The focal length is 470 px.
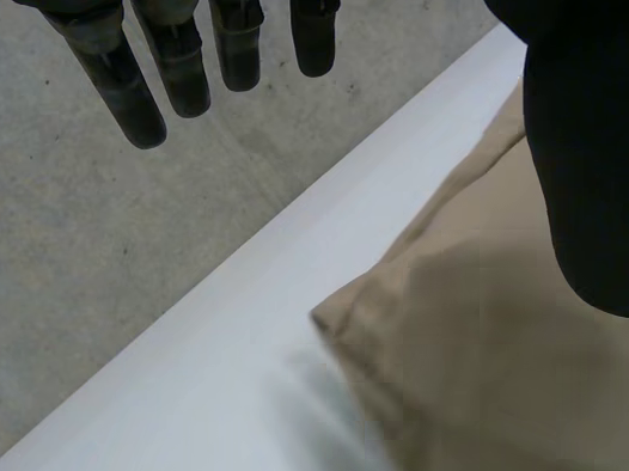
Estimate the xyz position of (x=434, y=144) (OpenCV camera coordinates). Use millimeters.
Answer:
(130, -99, 508)

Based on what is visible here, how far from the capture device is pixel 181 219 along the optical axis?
2.184ft

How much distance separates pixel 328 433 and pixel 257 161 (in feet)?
1.691

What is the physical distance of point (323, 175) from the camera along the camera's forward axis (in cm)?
74.4

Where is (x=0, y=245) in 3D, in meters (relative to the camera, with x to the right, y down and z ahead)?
(-0.387, 0.013, 0.585)

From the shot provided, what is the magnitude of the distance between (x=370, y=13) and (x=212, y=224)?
1.365ft

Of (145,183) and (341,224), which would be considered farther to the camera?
(145,183)

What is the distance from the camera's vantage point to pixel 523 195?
31.0 centimetres

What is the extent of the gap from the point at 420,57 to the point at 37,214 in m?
0.625

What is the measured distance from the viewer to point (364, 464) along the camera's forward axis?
21.1 centimetres

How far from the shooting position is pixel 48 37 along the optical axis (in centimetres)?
58.9

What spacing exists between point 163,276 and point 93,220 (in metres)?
0.116

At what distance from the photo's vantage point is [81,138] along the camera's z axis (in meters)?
0.611

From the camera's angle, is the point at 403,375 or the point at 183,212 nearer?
the point at 403,375

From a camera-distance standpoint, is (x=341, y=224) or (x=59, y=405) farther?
(x=59, y=405)

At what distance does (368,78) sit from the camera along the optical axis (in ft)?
2.496

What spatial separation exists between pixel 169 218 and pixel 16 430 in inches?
13.31

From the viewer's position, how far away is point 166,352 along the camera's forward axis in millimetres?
511

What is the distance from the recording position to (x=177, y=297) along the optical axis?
2.198 feet

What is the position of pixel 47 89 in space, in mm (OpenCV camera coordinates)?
(-330, -181, 593)

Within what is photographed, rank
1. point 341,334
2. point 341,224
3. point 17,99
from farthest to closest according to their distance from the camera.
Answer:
point 17,99 > point 341,224 > point 341,334

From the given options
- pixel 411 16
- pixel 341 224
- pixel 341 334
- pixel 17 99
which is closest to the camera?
pixel 341 334

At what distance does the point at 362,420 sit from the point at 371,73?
2.095ft
